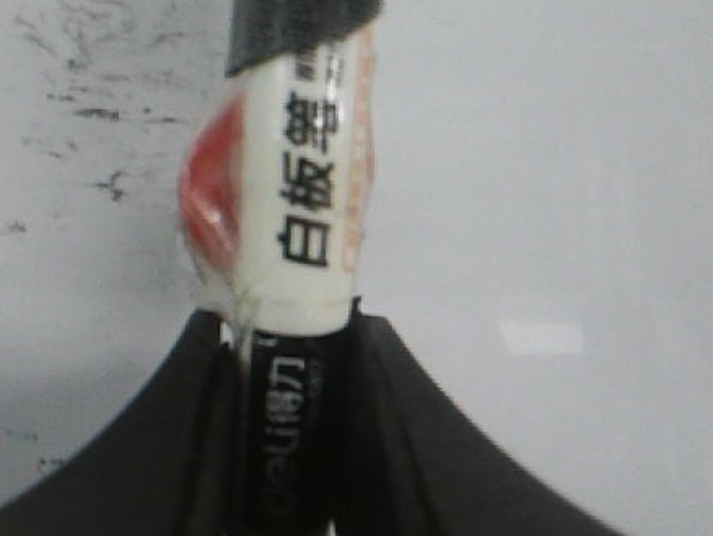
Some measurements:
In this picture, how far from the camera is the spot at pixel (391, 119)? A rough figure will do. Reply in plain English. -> From the viewpoint of this photo, the spot at pixel (391, 119) is 7 inches away.
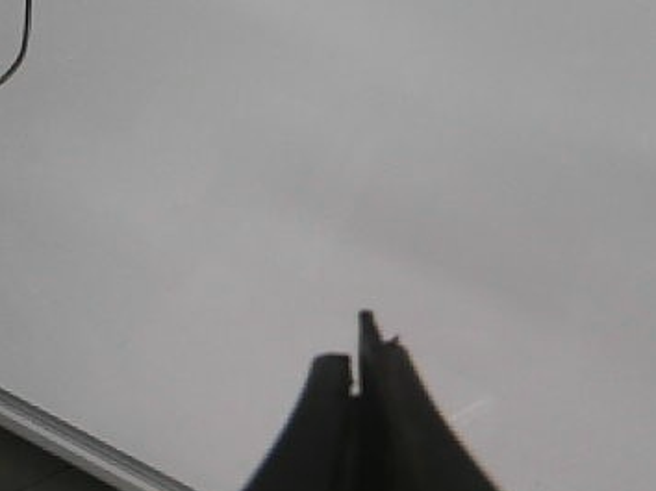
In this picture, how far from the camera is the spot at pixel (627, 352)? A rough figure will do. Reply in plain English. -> From the viewpoint of this photo, the spot at pixel (627, 352) is 13 inches away.
